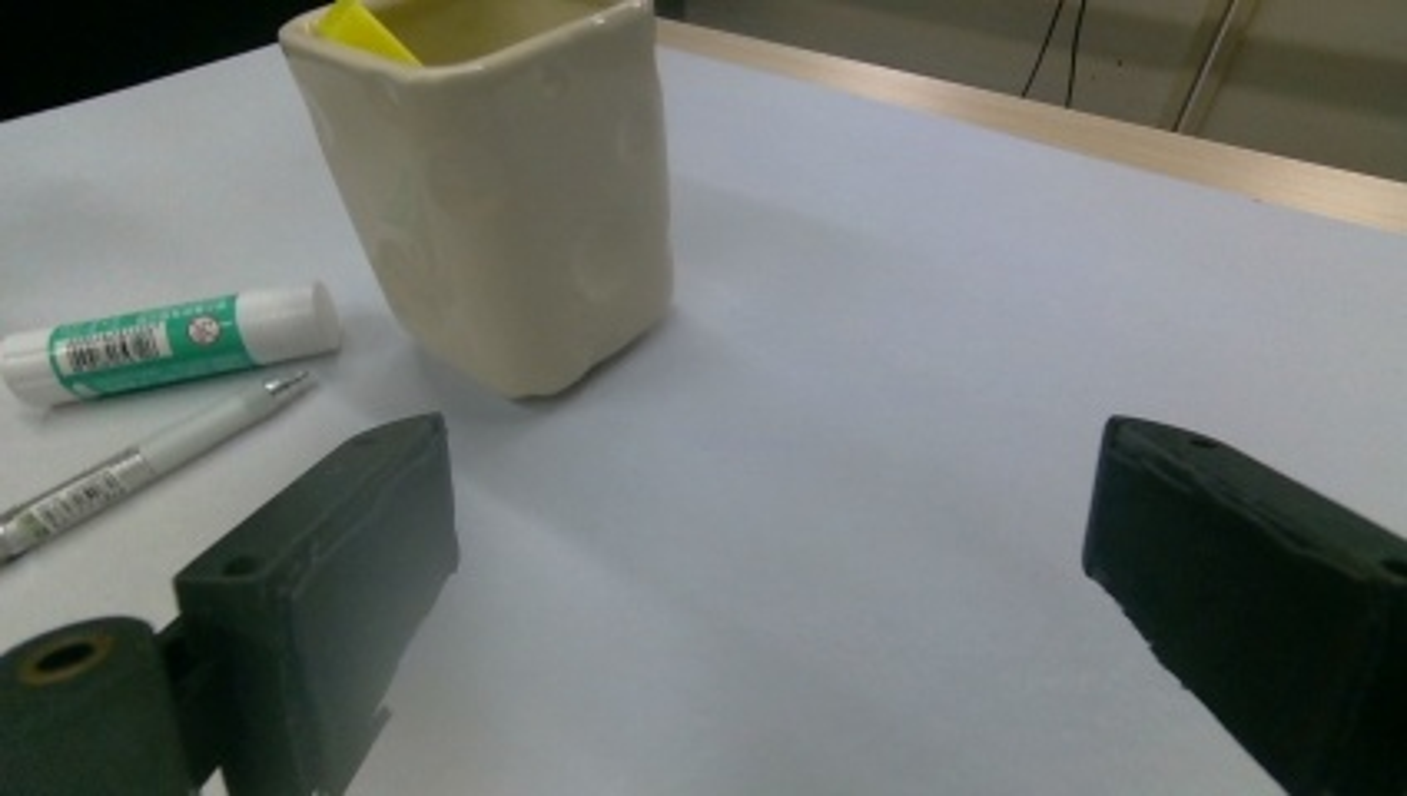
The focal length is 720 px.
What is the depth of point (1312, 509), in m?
0.068
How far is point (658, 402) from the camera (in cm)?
23.3
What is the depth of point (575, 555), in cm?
19.3
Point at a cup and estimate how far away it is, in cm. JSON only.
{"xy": [496, 180], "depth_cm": 17.5}
